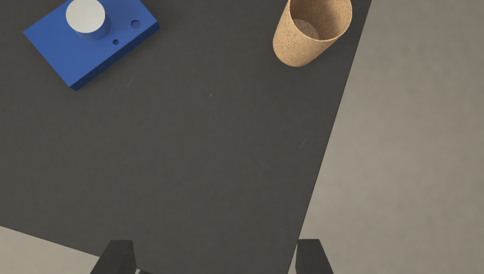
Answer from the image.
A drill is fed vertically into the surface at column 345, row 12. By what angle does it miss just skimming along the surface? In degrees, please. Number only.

1

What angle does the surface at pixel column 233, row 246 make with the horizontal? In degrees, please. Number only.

0

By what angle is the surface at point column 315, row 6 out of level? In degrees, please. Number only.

88

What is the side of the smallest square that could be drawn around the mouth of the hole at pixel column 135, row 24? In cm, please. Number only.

1.0

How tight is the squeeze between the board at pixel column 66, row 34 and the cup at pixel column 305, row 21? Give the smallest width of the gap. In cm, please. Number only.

12.8

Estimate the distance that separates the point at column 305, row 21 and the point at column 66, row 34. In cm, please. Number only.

26.0

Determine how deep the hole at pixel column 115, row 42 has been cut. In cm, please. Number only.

0.4

